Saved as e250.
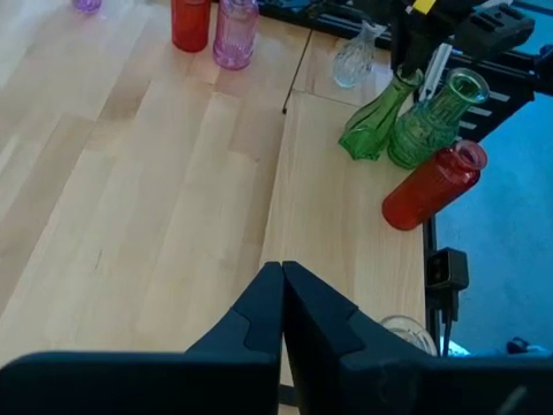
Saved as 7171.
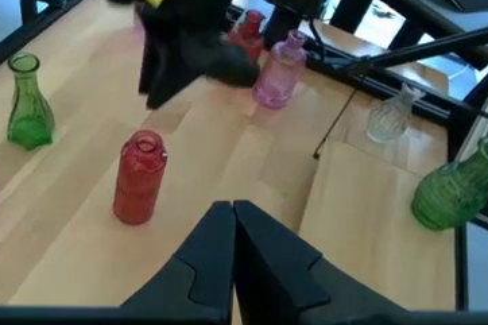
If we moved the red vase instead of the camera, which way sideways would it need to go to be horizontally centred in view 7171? Right.
